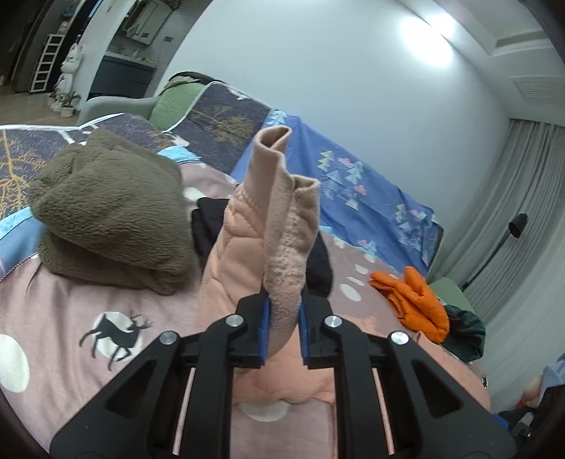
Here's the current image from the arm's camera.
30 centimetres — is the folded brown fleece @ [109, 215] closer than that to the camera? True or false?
True.
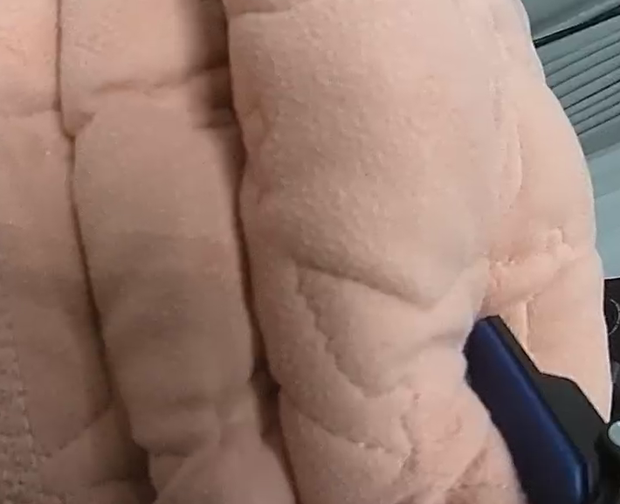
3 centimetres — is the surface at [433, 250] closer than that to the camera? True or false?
False.
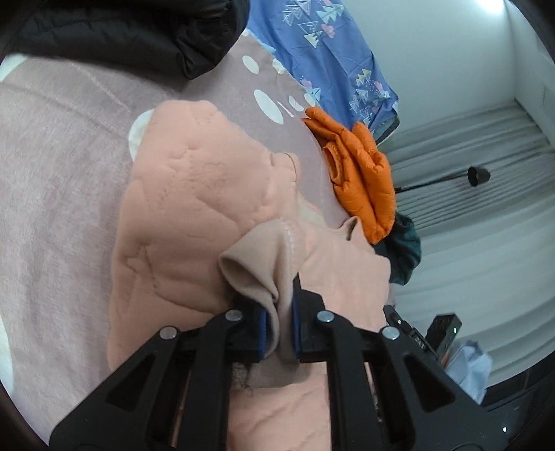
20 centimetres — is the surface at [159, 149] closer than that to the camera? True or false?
True.
